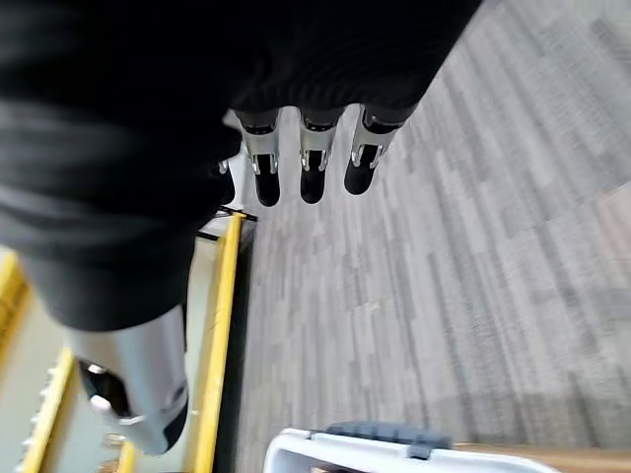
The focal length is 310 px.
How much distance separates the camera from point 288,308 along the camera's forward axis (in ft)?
3.865

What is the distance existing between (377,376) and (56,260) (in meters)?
0.779

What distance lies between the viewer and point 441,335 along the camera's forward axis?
0.623 m

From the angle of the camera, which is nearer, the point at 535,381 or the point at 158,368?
the point at 158,368

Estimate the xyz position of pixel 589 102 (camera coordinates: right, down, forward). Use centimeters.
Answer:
(46.6, -24.0, 49.8)

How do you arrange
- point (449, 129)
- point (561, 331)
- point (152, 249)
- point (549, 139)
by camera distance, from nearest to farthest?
point (152, 249) < point (561, 331) < point (549, 139) < point (449, 129)

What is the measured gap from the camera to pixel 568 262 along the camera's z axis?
1.553 ft

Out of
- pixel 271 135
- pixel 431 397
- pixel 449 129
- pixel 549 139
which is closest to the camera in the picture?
pixel 271 135

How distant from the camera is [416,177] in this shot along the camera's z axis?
793 mm

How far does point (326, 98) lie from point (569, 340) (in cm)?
56.0

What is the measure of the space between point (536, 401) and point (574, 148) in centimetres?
40.3

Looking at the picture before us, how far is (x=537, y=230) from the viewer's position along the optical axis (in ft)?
1.703

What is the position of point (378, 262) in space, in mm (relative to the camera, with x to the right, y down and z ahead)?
(209, 30, 836)

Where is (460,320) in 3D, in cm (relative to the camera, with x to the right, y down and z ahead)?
(30.5, 13.2, 59.4)

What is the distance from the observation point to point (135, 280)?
0.063 meters

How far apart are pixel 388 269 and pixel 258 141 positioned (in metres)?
0.706

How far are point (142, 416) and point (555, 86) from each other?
0.762 m

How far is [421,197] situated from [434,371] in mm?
399

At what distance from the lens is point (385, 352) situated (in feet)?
2.432

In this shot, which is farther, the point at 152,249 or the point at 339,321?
the point at 339,321

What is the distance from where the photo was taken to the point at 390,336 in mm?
738

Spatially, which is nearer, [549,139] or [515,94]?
[549,139]

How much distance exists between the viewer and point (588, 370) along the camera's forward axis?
42.5cm
